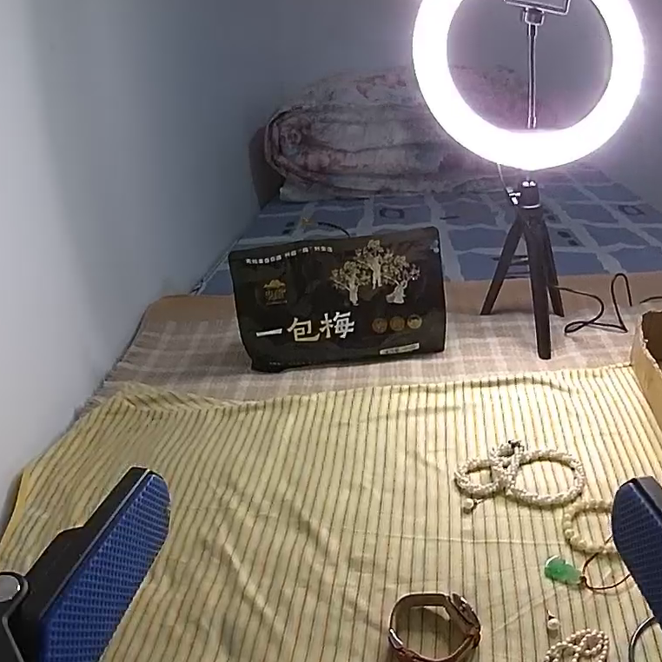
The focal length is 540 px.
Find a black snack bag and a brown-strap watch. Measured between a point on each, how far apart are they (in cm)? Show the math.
Black snack bag: pixel (340, 311), depth ~ 60.1 cm
Brown-strap watch: pixel (434, 631), depth ~ 31.5 cm
Gap in the image plane ~ 23.4 cm
Depth gap = 60.1 - 31.5 = 28.6 cm
Straight-line distance = sqrt(gap in the image plane**2 + depth gap**2) = sqrt(23.4**2 + 28.6**2) = 37.0 cm
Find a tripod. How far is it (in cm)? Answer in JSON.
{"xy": [539, 268], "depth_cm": 60.9}
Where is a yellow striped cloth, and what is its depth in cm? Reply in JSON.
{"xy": [244, 558], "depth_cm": 37.3}
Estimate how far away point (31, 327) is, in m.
0.477
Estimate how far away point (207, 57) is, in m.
0.976
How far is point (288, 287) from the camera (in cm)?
58.6
